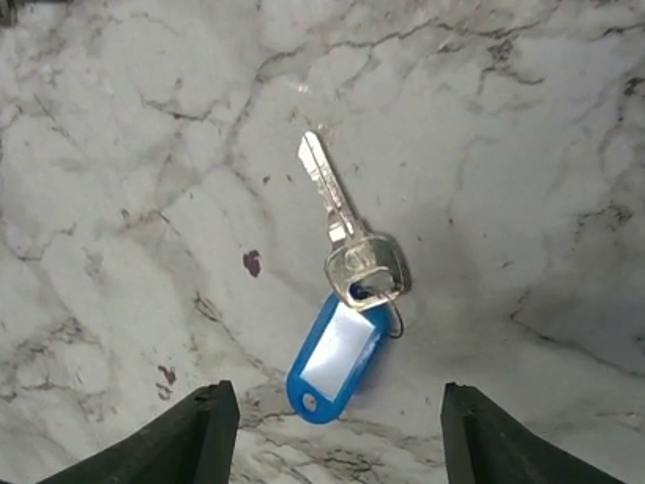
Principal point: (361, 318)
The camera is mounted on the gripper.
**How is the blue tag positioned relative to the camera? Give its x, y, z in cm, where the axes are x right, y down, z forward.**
(-0.5, 0.7, 19.1)

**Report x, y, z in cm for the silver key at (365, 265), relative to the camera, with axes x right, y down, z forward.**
(0.1, -1.5, 18.2)

